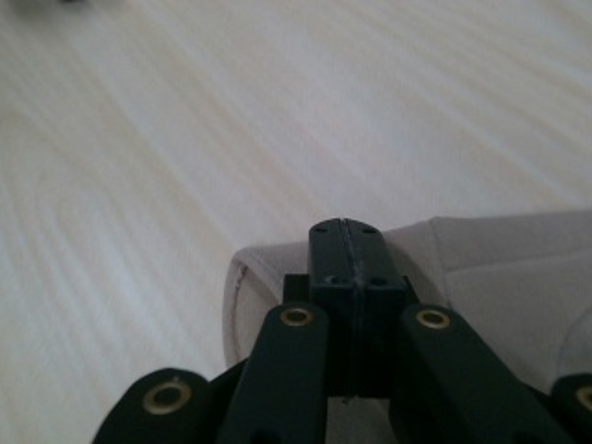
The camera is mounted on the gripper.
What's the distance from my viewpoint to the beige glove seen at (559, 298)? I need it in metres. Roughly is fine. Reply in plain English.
It's roughly 0.09 metres from the lens.
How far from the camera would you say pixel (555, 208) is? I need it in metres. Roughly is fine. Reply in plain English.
Maybe 0.10 metres.
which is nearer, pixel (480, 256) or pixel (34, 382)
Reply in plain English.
Pixel (480, 256) sits closer.
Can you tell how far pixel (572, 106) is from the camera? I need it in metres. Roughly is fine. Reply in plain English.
It's about 0.13 metres away.
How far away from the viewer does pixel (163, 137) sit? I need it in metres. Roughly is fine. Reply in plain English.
It's 0.14 metres away.
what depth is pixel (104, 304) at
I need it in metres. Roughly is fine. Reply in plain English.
Pixel (104, 304) sits about 0.12 metres away.
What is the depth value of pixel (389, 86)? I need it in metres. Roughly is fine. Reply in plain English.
It's about 0.14 metres away.
